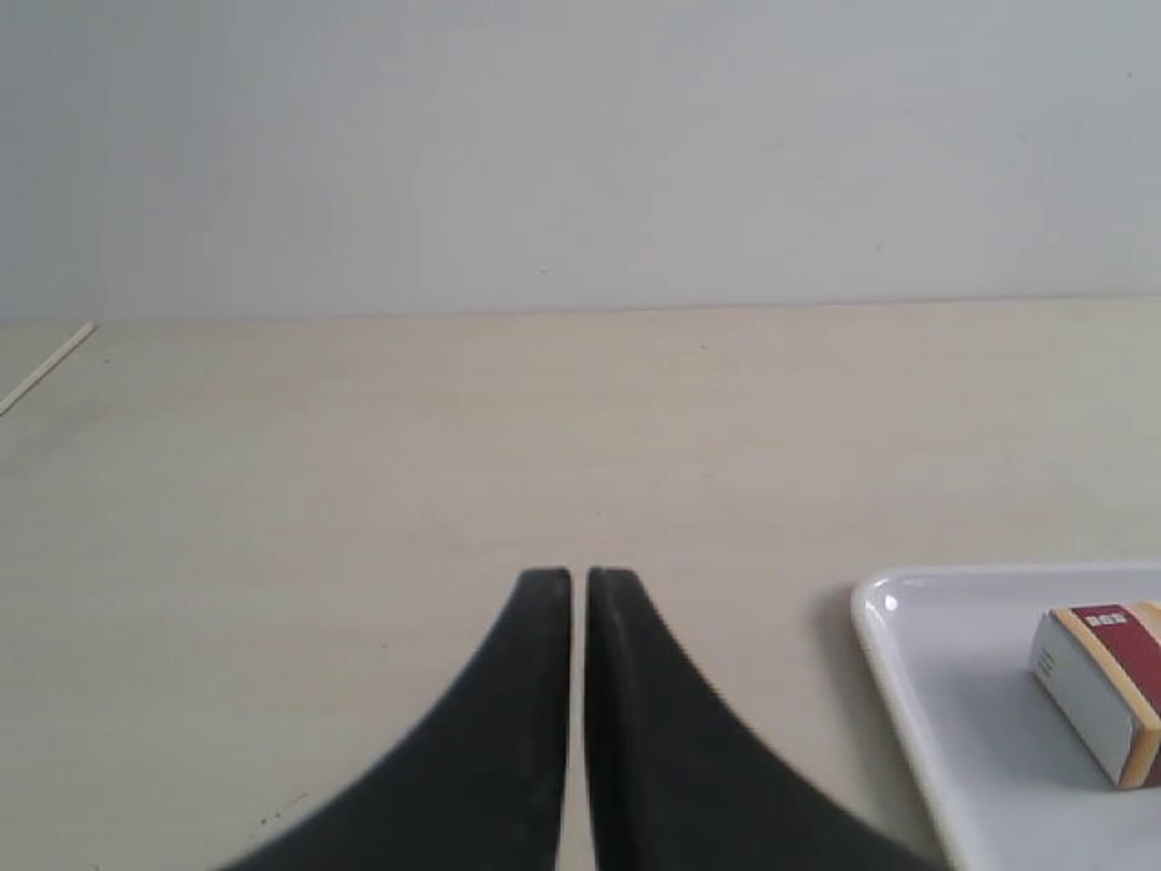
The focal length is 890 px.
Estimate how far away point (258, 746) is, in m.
0.345
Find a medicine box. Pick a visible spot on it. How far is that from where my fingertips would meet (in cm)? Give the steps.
Where the fingertips would meet: pixel (589, 633), depth ≈ 12.0 cm
Medicine box: pixel (1103, 688), depth ≈ 30.9 cm
Ahead = object depth - fingertip depth = 30.9 - 12.0 = 18.9 cm
Right of the fingertips ≈ 17.9 cm
Down from the fingertips ≈ 6.9 cm
Total distance = sqrt(ahead^2 + right^2 + down^2) = sqrt(18.9^2 + 17.9^2 + 6.9^2) = 26.9 cm
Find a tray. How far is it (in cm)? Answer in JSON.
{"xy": [926, 699], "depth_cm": 35.2}
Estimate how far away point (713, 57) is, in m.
0.599
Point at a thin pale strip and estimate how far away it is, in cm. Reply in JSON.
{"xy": [46, 367], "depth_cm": 64.0}
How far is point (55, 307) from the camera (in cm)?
69.5
